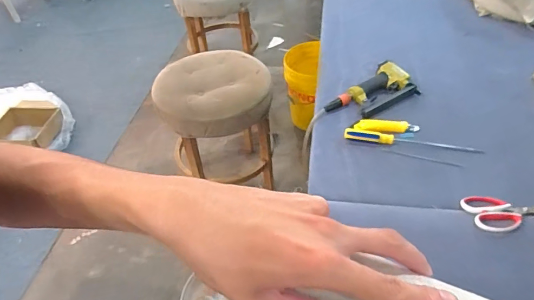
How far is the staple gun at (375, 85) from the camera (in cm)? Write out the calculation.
Opposite edges: (326, 112), (409, 73)
Physical size ≈ 24.2 cm
Size in the image = √((409 - 326)² + (112 - 73)²) = 92 px
Focal length ≈ 400 px
Distance = focal length × physical size / size in the image = 400 × 24.2 / 92 = 105.2 cm
